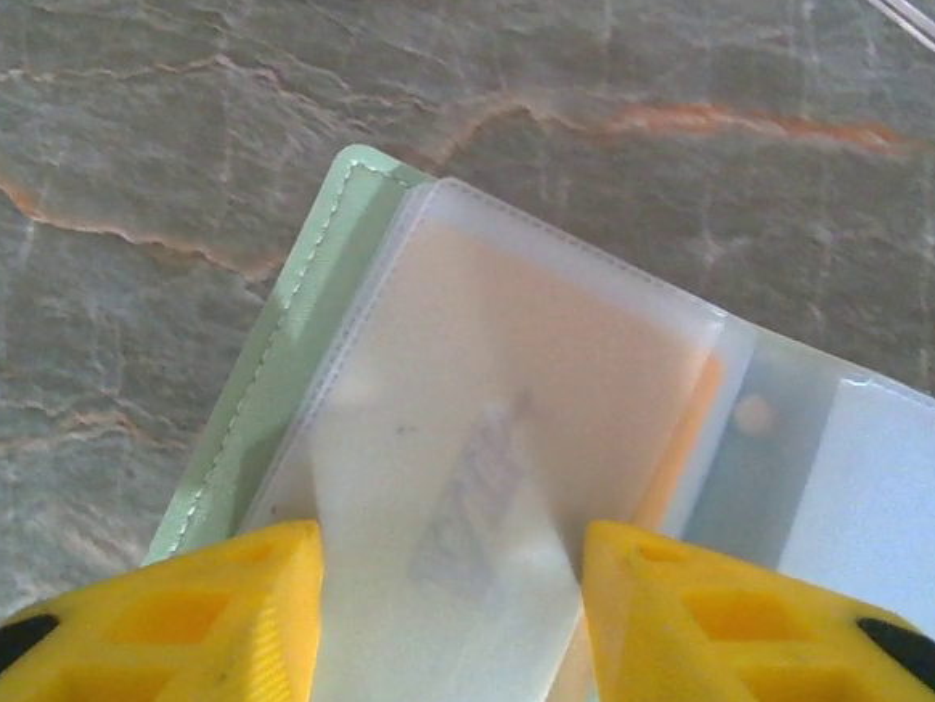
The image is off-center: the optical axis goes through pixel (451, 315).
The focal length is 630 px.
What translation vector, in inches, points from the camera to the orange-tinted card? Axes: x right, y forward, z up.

(0.8, 4.0, -0.2)

